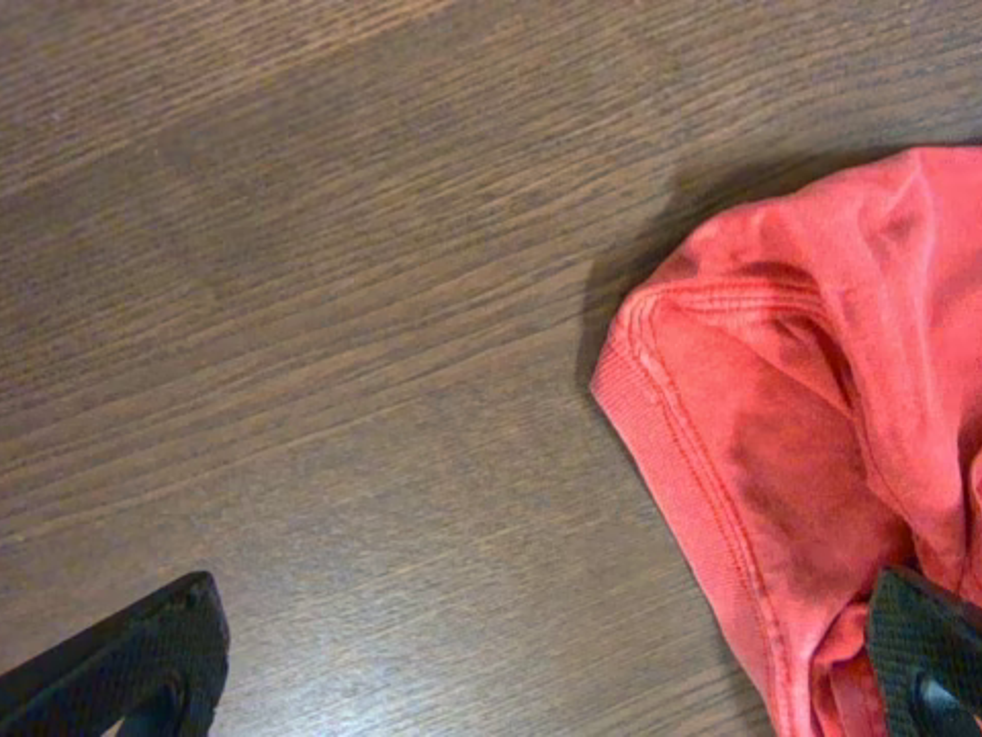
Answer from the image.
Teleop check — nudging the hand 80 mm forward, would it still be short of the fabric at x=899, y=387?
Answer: Yes
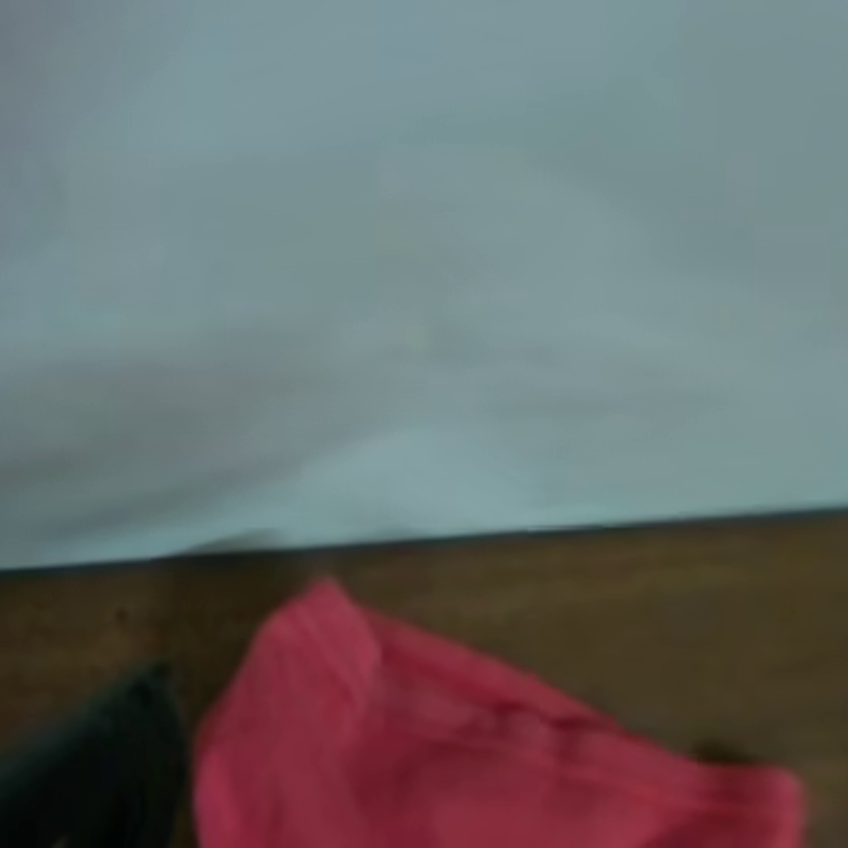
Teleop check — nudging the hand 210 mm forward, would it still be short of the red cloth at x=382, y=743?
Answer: No
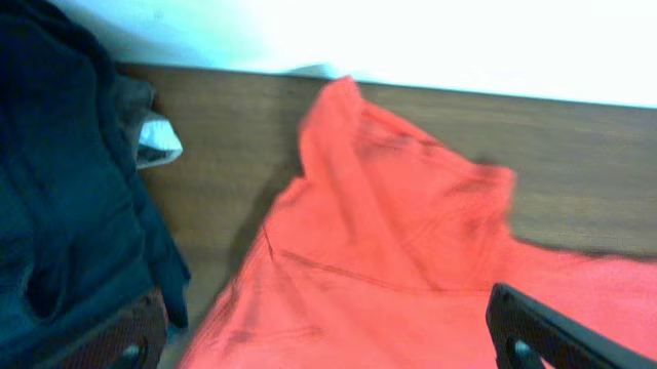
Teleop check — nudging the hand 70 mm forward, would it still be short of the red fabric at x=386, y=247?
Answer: Yes
